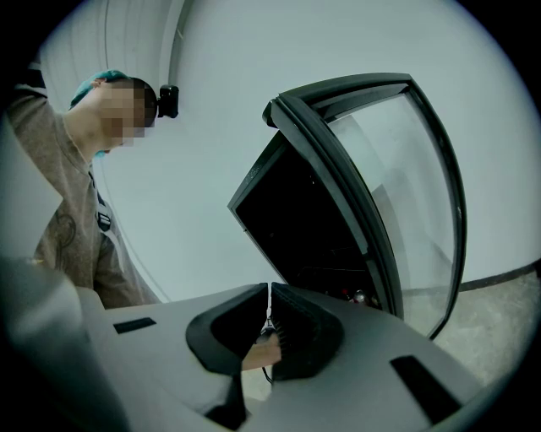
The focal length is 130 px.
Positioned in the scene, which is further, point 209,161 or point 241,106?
point 209,161

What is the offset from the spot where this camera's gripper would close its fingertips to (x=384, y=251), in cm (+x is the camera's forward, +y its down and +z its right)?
(2.0, -1.1, 15.0)

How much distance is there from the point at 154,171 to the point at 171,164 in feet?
0.523

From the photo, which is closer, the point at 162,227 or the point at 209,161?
the point at 162,227

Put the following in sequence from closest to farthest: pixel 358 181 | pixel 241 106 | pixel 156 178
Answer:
pixel 358 181 < pixel 241 106 < pixel 156 178

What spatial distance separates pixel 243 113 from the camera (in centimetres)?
65.3

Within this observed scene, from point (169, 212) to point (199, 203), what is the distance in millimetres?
246

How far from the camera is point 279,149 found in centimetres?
18.0

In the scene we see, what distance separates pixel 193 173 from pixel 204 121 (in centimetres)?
46.1

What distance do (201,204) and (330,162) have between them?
1043mm

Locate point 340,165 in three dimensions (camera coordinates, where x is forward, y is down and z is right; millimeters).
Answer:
(111, -51, 68)

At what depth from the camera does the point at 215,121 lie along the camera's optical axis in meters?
0.794

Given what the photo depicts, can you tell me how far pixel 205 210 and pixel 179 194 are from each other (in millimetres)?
254

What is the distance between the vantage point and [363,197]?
11.5cm

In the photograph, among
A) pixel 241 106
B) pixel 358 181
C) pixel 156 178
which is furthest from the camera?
pixel 156 178

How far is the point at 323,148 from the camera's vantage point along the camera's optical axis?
110 mm

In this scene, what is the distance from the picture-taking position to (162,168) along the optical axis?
2.810 ft

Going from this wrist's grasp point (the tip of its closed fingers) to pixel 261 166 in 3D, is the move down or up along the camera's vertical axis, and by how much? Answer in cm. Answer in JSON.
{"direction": "up", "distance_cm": 14.6}

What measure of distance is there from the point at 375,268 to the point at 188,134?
162.1cm

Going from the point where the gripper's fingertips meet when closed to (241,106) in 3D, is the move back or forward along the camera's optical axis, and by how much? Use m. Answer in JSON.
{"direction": "forward", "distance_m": 0.529}

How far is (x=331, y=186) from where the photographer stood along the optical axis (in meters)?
0.133

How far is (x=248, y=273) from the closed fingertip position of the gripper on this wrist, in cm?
98.9

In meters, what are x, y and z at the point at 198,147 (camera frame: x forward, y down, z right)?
(1.053, -0.687, -0.702)

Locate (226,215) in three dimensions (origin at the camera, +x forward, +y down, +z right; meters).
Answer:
(1.028, -0.018, -0.361)

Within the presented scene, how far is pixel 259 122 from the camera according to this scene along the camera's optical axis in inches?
25.14

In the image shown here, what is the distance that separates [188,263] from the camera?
2.640ft
